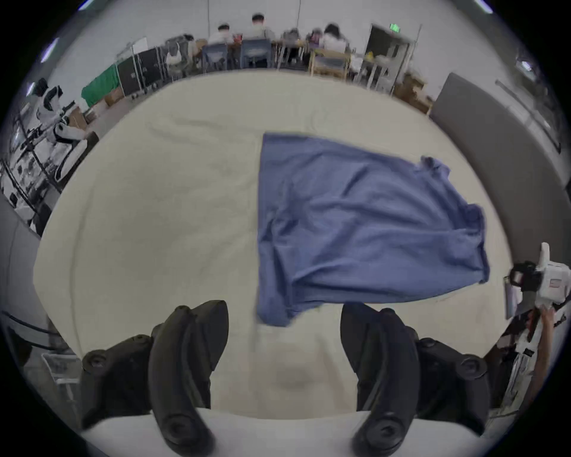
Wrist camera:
**Question:** Which one is closer up, the spot at (256, 354) or the spot at (187, 226)?
**Answer:** spot at (256, 354)

**Question:** I need to know if the spot at (390, 98) is closer than 50 cm to the camera. Answer yes or no.
**Answer:** no

**Question:** Which is at a greater distance from the camera, the spot at (302, 118) or the spot at (155, 214)?
**Answer:** spot at (302, 118)

**Question:** Check: the spot at (184, 113) nearer than 100 cm to camera? Answer yes or no.
**Answer:** yes

**Question:** How long would a straight line from the spot at (302, 118) to the spot at (256, 354) be in cm? Number only.
**Answer:** 51.7

**Question:** What depth does the camera see the spot at (184, 124) at in cm? Number only.
**Answer:** 36.8

**Question:** how far is the spot at (155, 214) from the spot at (187, 226) in real life
(Unit: cm) Number only.
**Answer:** 7.4

